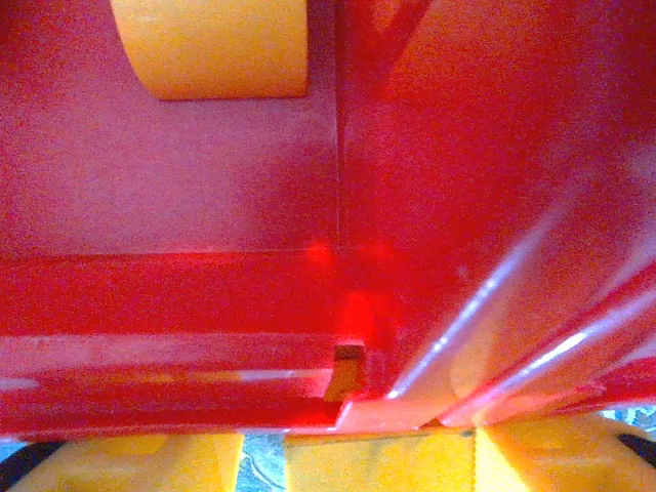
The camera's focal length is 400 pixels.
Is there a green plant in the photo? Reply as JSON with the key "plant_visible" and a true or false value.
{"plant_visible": false}
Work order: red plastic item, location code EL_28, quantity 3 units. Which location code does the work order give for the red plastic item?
EL_28
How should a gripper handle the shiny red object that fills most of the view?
Close on it slowly and hold it firmly but gently, since its glossy surface could slip or get scratched.
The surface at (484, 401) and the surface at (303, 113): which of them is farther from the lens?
It would be the surface at (303, 113).
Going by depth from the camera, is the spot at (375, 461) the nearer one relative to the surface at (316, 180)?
Yes
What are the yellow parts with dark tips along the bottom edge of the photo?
They look like the fingers of the gripper that the camera is mounted on.
